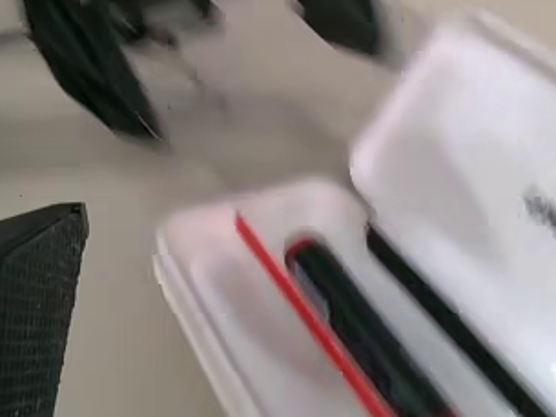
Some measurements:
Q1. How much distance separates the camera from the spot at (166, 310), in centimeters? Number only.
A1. 28.4

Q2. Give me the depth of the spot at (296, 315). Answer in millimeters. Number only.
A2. 282

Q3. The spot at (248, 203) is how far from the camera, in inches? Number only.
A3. 12.5

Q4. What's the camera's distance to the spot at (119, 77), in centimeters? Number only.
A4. 21.8

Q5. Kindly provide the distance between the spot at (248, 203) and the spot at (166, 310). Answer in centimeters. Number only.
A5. 6.2

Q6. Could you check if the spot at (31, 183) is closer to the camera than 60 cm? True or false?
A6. true

